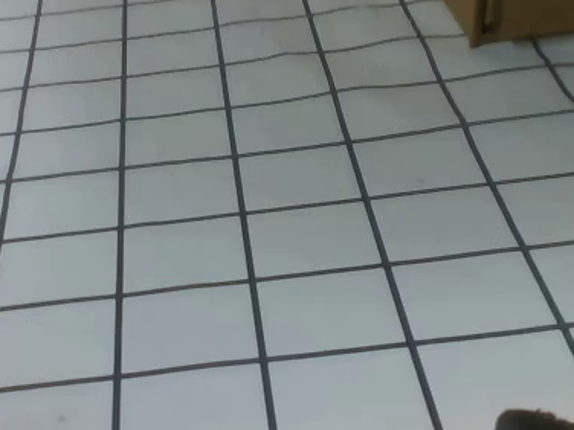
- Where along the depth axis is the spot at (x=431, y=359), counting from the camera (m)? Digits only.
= 0.292
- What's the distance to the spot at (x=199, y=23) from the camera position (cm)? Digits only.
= 48.6
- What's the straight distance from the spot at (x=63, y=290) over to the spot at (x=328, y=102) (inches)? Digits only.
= 6.0
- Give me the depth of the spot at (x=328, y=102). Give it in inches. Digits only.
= 16.4
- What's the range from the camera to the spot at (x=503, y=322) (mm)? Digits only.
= 303
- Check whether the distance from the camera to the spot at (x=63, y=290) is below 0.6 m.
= yes
